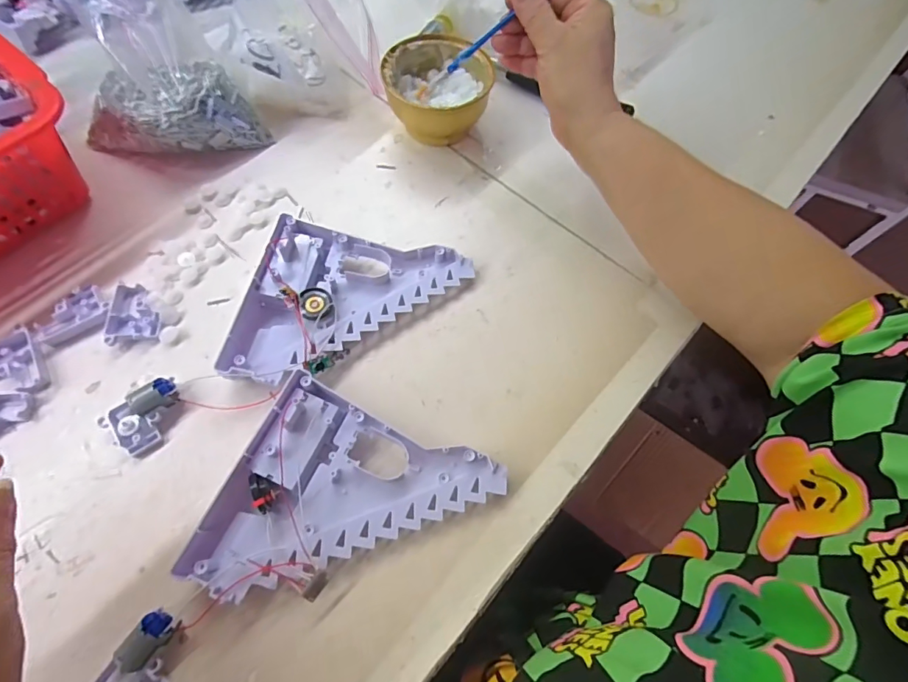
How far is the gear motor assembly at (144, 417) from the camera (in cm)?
31.2
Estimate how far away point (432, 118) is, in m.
0.403
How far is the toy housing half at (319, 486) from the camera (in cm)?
28.7
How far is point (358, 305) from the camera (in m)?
0.342
